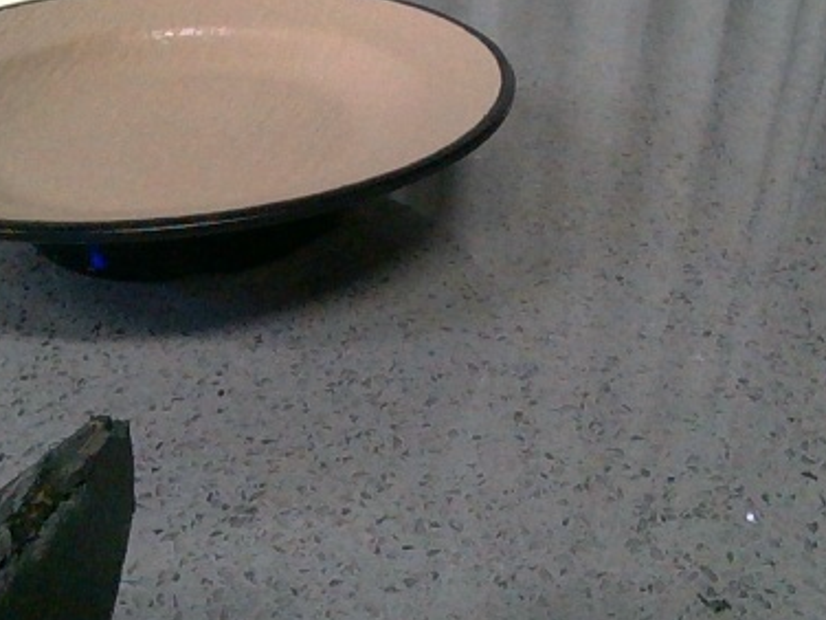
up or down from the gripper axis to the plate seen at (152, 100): Down.
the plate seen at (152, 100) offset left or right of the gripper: Left: 0.103m.
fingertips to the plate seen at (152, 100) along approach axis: 0.249m.
